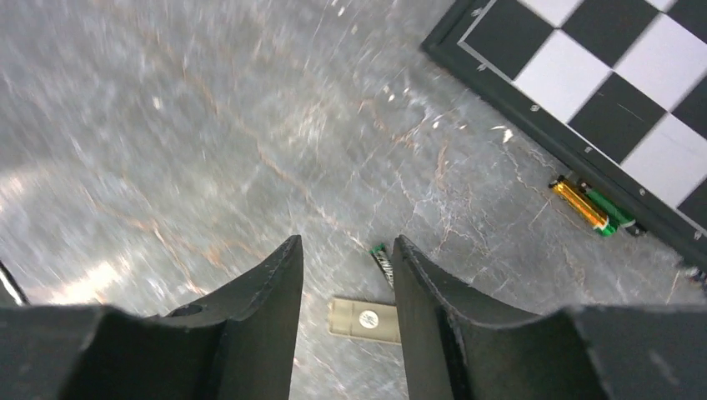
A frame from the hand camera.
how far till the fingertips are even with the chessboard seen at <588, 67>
9.0 cm.

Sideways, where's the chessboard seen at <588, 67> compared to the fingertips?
Looks like 12.4 cm to the right.

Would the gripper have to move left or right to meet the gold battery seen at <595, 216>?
Right!

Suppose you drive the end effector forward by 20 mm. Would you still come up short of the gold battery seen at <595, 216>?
yes

